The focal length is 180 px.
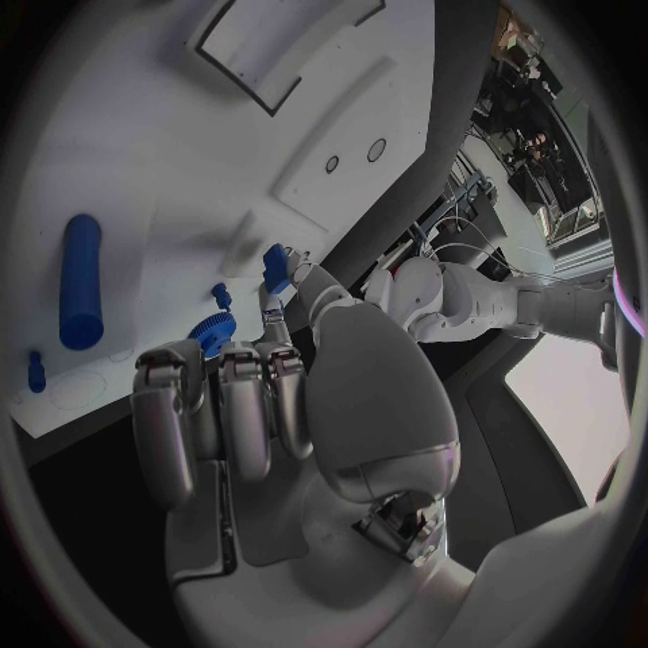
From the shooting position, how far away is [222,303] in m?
0.150

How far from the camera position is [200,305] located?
5.90 inches

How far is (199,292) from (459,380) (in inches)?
129.00

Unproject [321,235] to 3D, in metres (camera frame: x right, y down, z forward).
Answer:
(0.003, -0.085, 0.207)

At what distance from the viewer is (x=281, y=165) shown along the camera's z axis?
10.0 cm

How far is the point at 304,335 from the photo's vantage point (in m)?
1.107

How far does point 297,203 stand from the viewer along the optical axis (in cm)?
13.2

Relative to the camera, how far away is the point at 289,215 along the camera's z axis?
0.144 metres

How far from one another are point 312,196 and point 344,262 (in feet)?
0.836

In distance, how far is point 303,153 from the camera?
10.0cm

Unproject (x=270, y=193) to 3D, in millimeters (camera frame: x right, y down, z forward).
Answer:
(-34, -74, 113)

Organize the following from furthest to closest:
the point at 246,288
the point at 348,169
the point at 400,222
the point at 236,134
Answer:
the point at 400,222 > the point at 246,288 > the point at 348,169 > the point at 236,134

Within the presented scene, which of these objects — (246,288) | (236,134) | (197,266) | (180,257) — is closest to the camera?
(236,134)

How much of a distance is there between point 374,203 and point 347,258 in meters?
0.136

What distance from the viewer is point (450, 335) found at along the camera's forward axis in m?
0.252

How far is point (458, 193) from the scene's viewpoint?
1.042 metres

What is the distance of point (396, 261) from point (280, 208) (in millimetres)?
1754

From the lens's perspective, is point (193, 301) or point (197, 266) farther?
point (193, 301)

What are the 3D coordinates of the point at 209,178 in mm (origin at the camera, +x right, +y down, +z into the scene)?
(-55, -59, 71)

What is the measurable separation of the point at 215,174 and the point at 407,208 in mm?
420

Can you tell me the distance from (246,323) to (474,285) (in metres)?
0.377

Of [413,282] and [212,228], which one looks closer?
[212,228]

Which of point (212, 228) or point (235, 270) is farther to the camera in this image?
point (235, 270)
